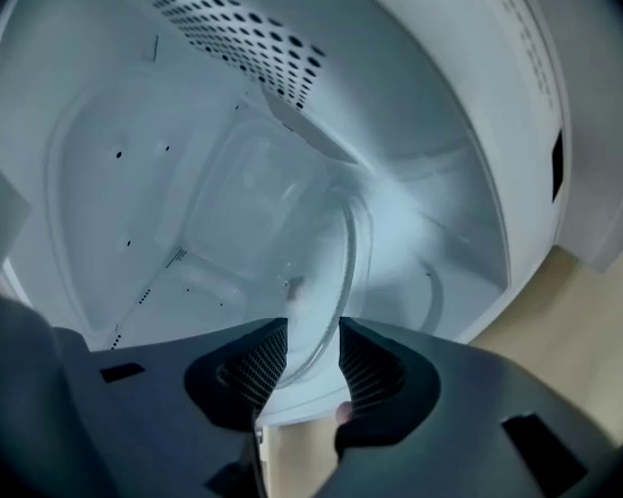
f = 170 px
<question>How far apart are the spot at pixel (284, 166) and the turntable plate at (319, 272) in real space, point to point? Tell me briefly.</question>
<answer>Looks like 5.8 inches.</answer>
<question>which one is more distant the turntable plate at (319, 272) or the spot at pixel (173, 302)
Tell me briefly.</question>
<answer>The spot at pixel (173, 302) is more distant.</answer>
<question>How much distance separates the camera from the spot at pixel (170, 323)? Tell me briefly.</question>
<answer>About 7.8 inches.</answer>
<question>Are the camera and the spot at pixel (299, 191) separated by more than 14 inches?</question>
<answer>nope</answer>
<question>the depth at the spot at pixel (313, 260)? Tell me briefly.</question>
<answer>Its depth is about 7.9 inches.</answer>
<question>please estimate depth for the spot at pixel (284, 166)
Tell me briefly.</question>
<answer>It's 8.4 inches away.</answer>
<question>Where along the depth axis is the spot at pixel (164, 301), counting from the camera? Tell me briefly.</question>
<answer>Approximately 8.3 inches.</answer>
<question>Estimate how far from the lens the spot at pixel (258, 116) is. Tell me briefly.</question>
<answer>Close to 7.1 inches.</answer>
